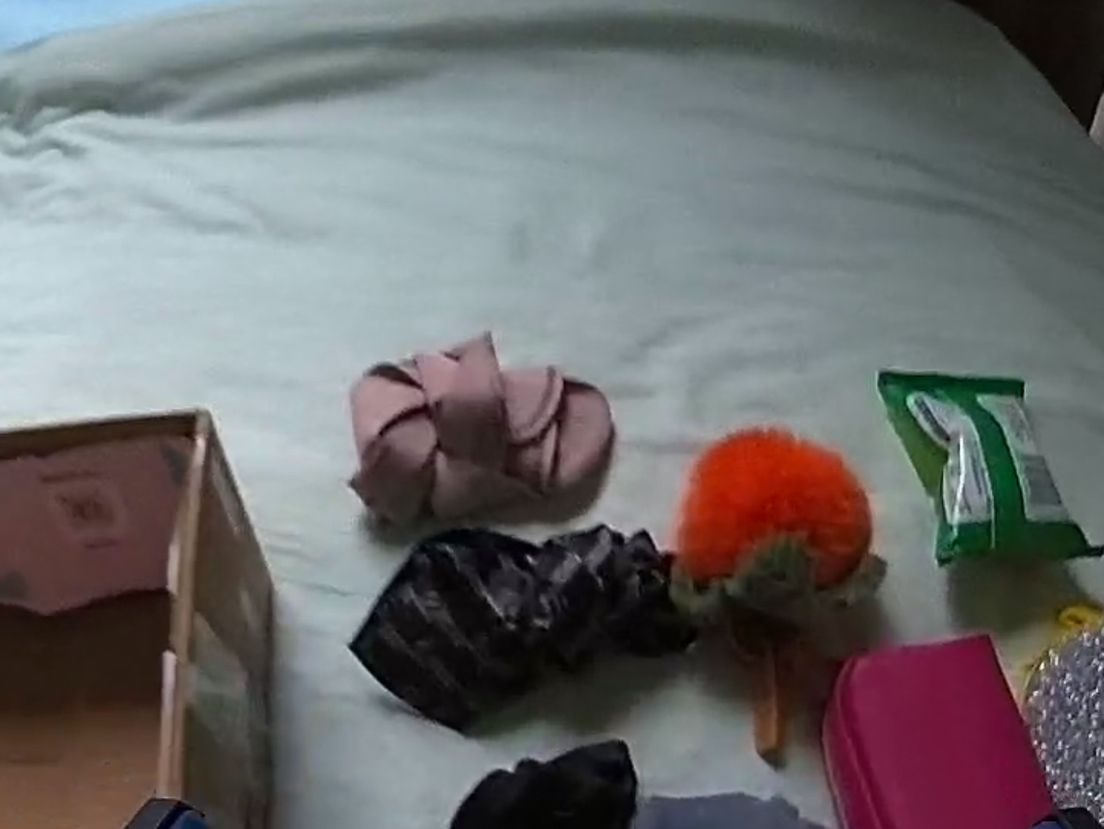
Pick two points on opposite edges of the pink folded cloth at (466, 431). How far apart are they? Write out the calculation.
Actual size: about 11.2 cm
Endpoints: (352, 442), (613, 418)
Apparent size = sqrt((613 - 352)^2 + (442 - 418)^2) = 262 px
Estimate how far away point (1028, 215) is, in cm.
52.9
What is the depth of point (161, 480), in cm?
30.0
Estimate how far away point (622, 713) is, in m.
0.340
